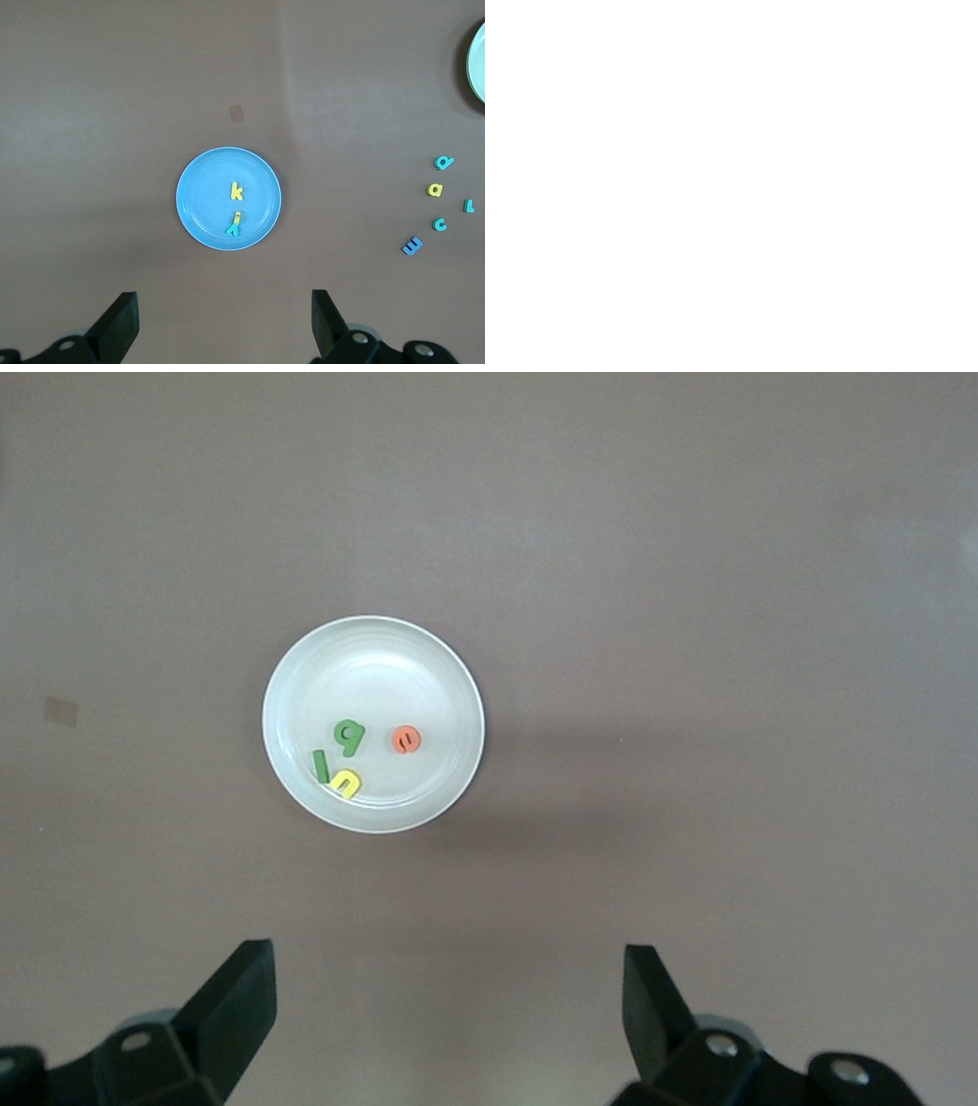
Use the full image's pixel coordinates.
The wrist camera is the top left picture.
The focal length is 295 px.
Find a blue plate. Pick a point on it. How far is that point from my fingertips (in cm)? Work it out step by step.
Where the fingertips would meet: at (226, 296), depth ~ 16.4 cm
Blue plate: at (201, 198), depth ~ 57.2 cm
Ahead = object depth - fingertip depth = 57.2 - 16.4 = 40.8 cm
Right of the fingertips ~ -7.5 cm
Down from the fingertips ~ -3.7 cm
Total distance = sqrt(ahead**2 + right**2 + down**2) = sqrt(40.8**2 + (-7.5)**2 + (-3.7)**2) = 41.6 cm
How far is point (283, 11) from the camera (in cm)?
54.2
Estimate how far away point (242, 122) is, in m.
0.563
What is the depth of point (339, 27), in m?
0.547
